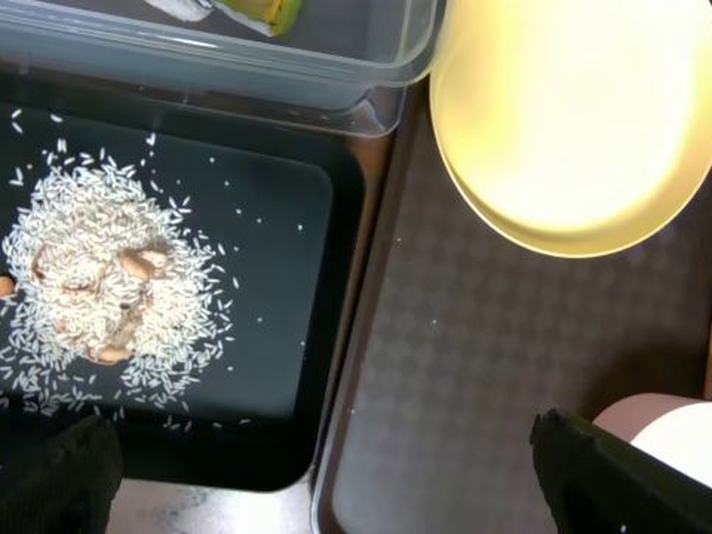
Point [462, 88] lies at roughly 28.5 centimeters from the camera.
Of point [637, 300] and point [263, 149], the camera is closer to point [263, 149].
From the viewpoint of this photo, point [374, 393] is 29.6 centimeters away.
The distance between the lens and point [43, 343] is 25.4 centimeters.
